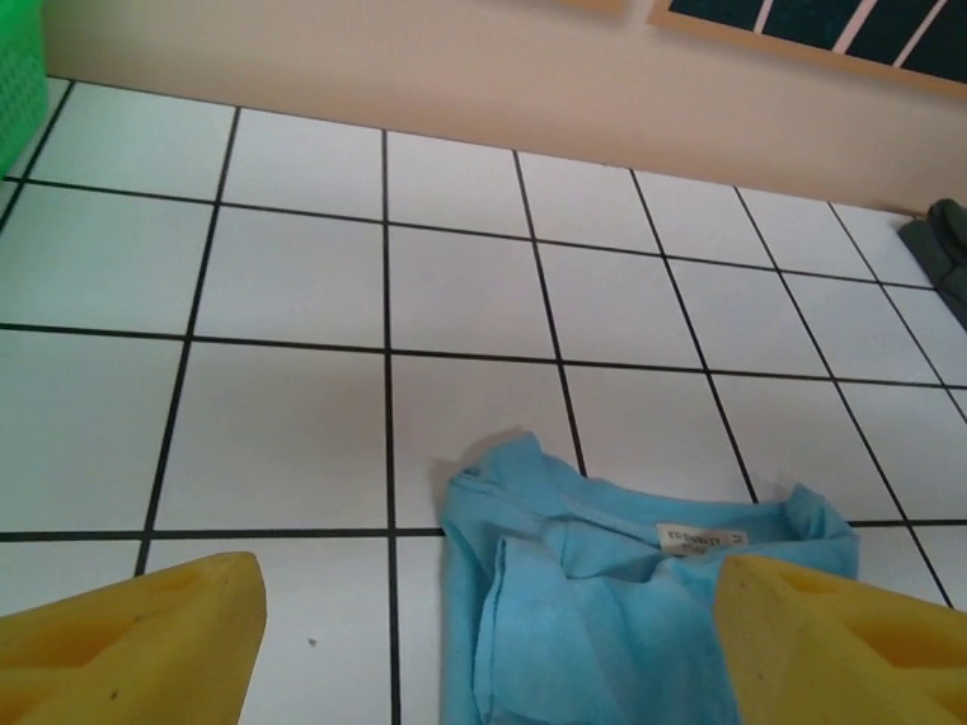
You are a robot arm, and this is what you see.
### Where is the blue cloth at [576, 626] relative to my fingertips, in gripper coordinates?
You'd move 1.5 in right, 5.2 in down and 4.0 in forward.

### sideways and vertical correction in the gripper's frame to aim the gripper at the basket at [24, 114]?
The sideways and vertical offset from the gripper's axis to the basket at [24, 114] is 9.8 in left and 2.1 in up.

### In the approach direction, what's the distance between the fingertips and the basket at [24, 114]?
Approximately 10.9 in.

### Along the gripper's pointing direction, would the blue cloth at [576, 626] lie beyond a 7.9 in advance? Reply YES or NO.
NO.

